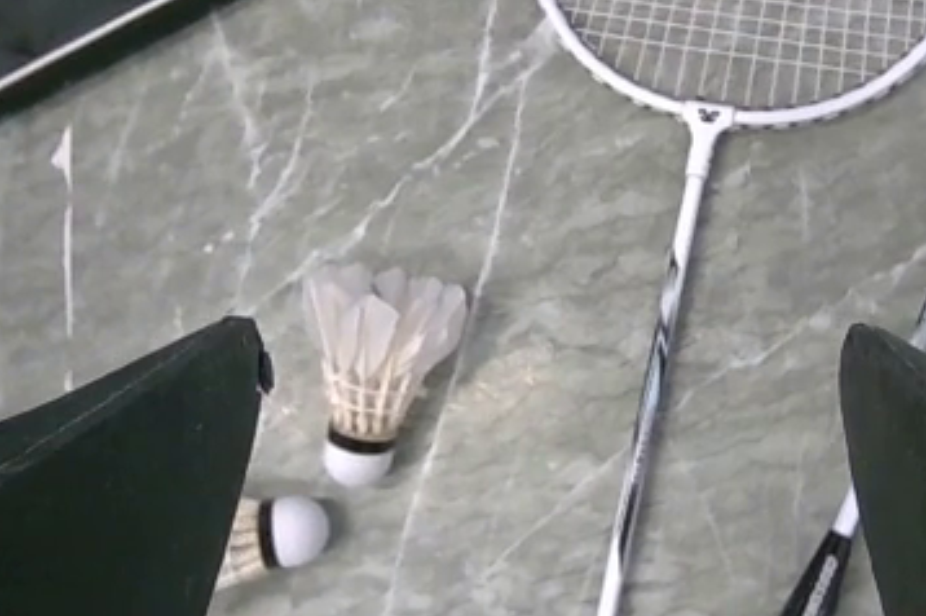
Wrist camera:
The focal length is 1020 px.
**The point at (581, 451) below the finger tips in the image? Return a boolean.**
True

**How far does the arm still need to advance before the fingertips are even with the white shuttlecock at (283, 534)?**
About 2.9 in

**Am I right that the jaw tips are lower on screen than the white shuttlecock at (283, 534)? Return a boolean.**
False

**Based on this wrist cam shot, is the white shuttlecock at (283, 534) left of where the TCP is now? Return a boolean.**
True

